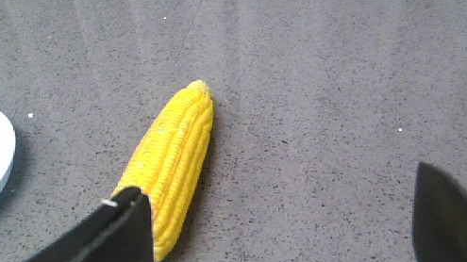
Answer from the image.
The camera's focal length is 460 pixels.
distance, fingertips to the corn at column 164, row 165:
8.4 inches.
